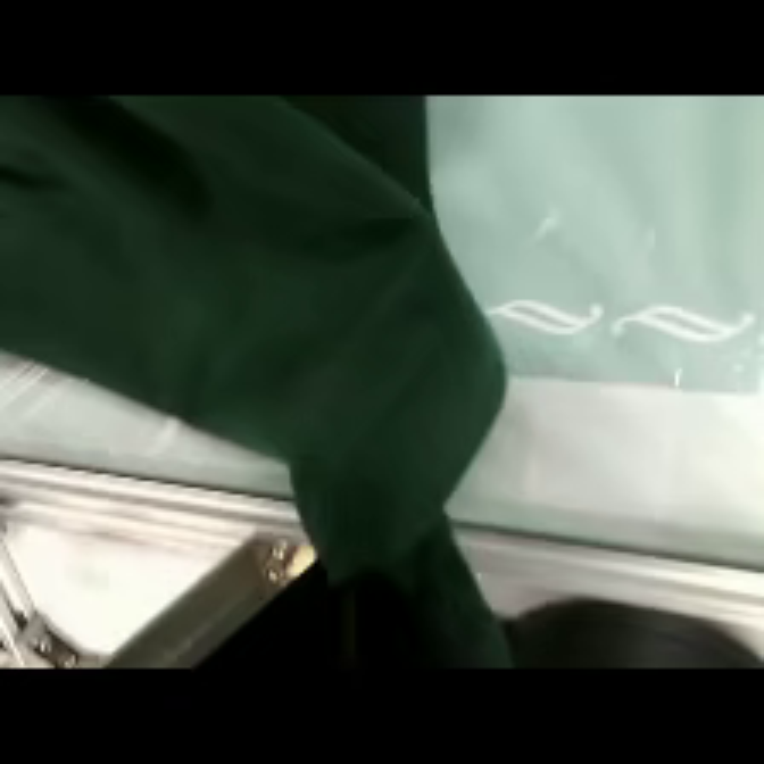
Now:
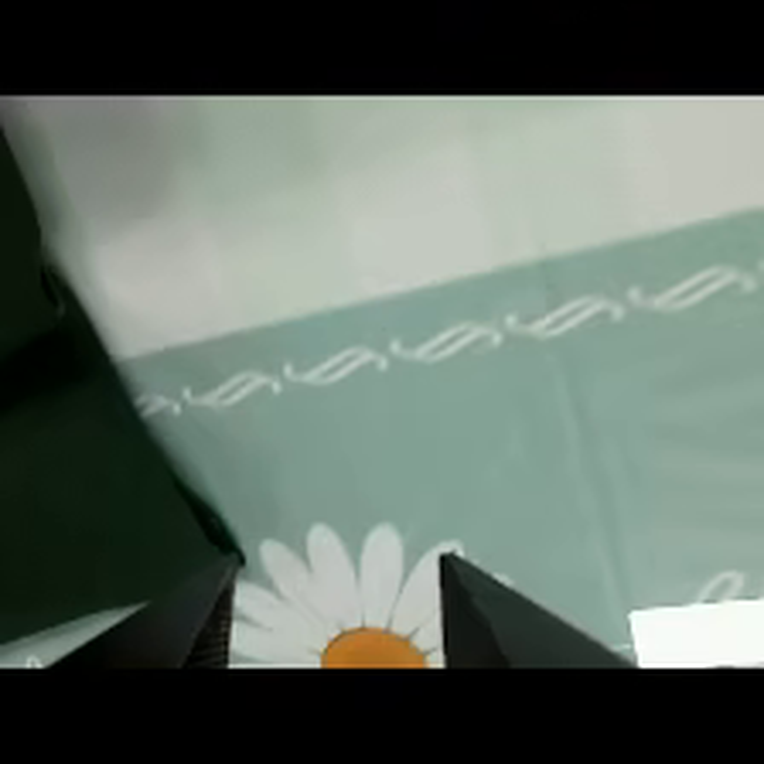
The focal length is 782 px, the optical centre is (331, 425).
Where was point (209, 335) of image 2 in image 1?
out of view
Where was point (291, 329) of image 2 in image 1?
out of view
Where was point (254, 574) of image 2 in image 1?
out of view
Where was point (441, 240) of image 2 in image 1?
out of view
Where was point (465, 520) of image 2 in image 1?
out of view
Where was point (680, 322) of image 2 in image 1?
out of view
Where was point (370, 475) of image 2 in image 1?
out of view
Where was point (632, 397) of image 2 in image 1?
out of view
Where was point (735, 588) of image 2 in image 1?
out of view
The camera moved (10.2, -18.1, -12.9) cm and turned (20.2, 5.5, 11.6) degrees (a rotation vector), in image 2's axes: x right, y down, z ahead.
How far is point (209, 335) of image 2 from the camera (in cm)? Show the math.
Same point in image 1: out of view, so can't triangulate
Estimated depth ≈ 25.8 cm
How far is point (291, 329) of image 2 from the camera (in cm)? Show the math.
Same point in image 1: out of view, so can't triangulate
Estimated depth ≈ 25.3 cm
